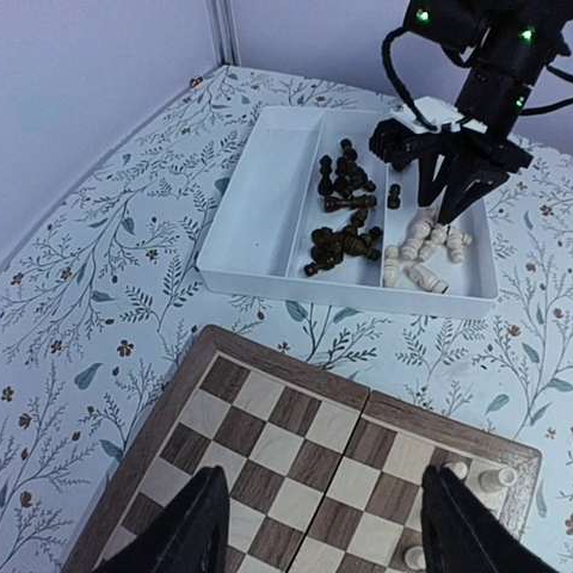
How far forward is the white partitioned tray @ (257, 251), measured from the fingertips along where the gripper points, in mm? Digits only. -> 307
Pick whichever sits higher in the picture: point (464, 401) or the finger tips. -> point (464, 401)
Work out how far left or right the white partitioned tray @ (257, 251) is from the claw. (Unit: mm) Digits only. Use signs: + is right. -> -66
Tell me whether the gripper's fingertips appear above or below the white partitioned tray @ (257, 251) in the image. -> below
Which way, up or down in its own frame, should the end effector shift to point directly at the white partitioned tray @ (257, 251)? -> down
